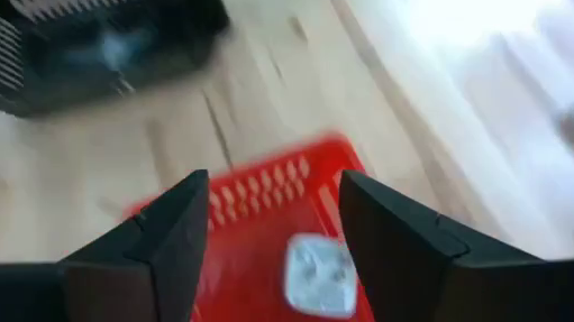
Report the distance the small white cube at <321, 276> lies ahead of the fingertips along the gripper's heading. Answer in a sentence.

Looking down the gripper's axis, the fingertips are behind the small white cube at <321, 276> by 4 cm.

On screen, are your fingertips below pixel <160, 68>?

Yes.

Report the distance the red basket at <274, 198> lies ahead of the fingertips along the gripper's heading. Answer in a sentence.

Looking down the gripper's axis, the fingertips are behind the red basket at <274, 198> by 9 cm.

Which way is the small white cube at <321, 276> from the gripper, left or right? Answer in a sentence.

To line up with the small white cube at <321, 276>, the gripper must shift right.

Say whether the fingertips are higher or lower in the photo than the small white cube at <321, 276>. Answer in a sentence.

In the photo, the fingertips appear higher than the small white cube at <321, 276>.

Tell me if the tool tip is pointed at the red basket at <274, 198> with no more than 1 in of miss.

no

